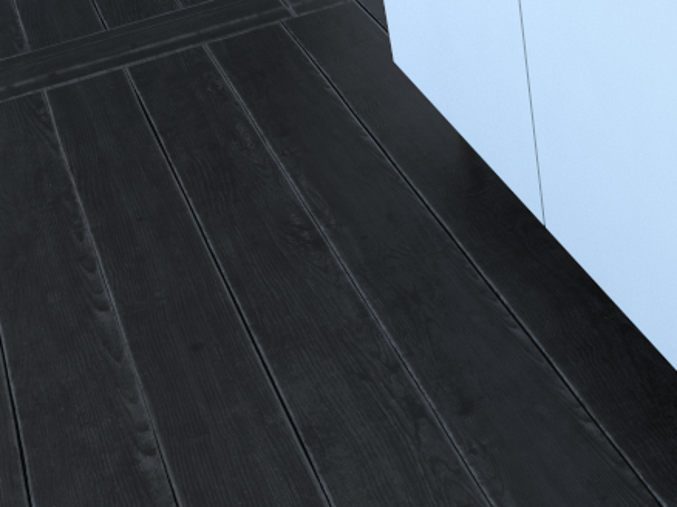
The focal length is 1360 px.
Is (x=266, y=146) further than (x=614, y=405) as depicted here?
Yes

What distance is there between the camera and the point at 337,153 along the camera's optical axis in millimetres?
2377

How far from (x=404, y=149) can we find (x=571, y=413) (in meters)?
0.74

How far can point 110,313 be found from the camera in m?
2.10

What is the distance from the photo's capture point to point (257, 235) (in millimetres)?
2205

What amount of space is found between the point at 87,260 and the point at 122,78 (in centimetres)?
66

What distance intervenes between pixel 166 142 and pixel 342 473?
0.97 m

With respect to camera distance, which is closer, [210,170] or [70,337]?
[70,337]

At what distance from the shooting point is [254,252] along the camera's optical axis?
85.3 inches

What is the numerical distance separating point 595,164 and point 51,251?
3.34 feet

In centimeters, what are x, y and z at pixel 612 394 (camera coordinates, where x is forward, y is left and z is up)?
(176, -35, -18)

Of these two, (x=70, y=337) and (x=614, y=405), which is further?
(x=70, y=337)

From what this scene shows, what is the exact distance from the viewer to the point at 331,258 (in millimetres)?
2115

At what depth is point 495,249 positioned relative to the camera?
2060 millimetres

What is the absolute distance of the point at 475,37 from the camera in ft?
6.22

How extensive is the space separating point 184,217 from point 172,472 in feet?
1.99

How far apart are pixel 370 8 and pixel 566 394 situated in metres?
1.30

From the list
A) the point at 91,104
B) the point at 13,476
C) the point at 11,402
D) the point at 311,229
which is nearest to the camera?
the point at 13,476

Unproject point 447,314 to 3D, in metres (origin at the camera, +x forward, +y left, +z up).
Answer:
(1.95, -0.16, -0.09)

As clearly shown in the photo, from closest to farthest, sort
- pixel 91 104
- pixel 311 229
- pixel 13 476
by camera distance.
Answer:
pixel 13 476, pixel 311 229, pixel 91 104

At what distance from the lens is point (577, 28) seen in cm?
154

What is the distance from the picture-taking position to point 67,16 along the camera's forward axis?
3.09 m

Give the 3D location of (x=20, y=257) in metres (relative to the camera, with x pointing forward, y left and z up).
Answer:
(2.27, 0.52, 0.00)
